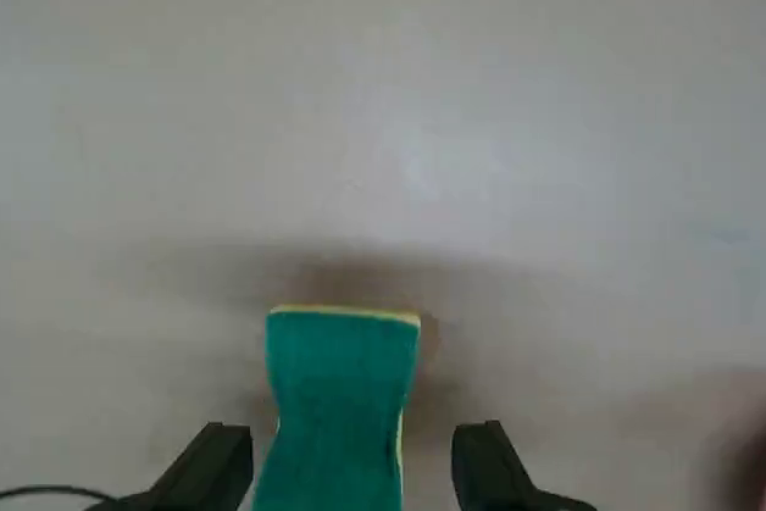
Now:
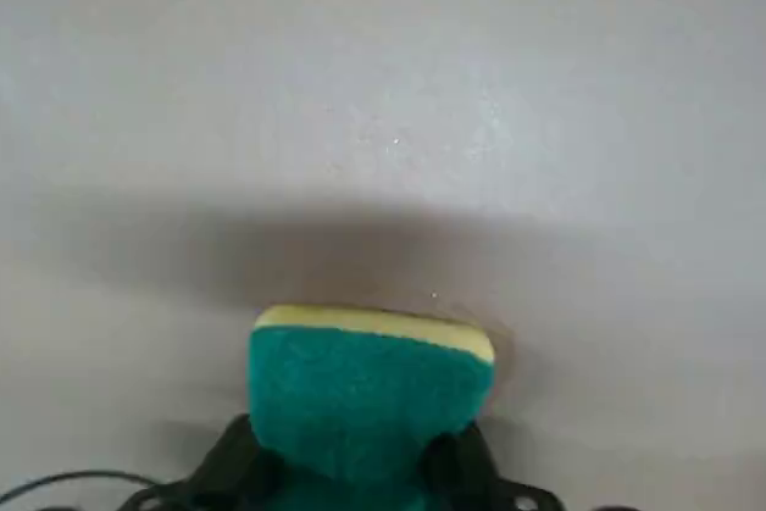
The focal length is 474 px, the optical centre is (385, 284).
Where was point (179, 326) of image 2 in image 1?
[215, 317]
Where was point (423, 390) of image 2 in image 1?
[370, 348]
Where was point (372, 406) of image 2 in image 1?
[338, 358]
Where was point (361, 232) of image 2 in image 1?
[335, 252]
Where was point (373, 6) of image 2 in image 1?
[338, 109]
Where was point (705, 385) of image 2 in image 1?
[572, 351]
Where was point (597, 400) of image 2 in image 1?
[498, 362]
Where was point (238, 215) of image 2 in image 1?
[254, 242]
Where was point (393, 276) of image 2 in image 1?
[356, 280]
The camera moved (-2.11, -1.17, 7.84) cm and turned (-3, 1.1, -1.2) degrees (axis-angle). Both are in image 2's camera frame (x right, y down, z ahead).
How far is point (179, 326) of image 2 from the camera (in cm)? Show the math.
Match in image 1: (215, 317)
Lens distortion: small
Without the rotation = (215, 317) rotated by (3, -1.1, 1.2) degrees = (205, 289)
Shift in y = 289 − 326 = -37 px
Pixels from centre = 289 − 284 = 5 px
Depth = (focal length × move down − pixels from centre × move ahead) / shift = (474 × (-1.17) − 5 × 7.84) / (-37) = (-554.58 − 39.2) / (-37) = -593.78 / (-37) = 16.0 cm
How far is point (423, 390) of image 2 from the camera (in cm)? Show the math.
Match in image 1: (370, 348)
Lens distortion: small
Without the rotation = (370, 348) rotated by (3, -1.1, 1.2) degrees = (360, 323)
Shift in y = 323 − 390 = -67 px
Pixels from centre = 323 − 284 = 39 px
Depth = (focal length × move down − pixels from centre × move ahead) / shift = (474 × (-1.17) − 39 × 7.84) / (-67) = (-554.58 − 305.76) / (-67) = -860.34 / (-67) = 12.8 cm
